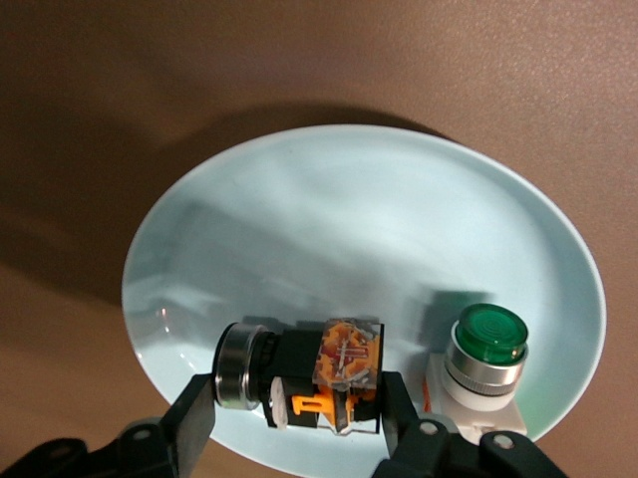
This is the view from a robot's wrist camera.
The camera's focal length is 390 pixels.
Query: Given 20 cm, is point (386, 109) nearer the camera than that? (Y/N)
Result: Y
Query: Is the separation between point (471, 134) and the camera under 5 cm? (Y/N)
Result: N
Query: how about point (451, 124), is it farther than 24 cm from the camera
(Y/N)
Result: N
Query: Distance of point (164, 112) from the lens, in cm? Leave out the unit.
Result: 12.8
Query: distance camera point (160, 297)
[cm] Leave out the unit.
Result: 16.1
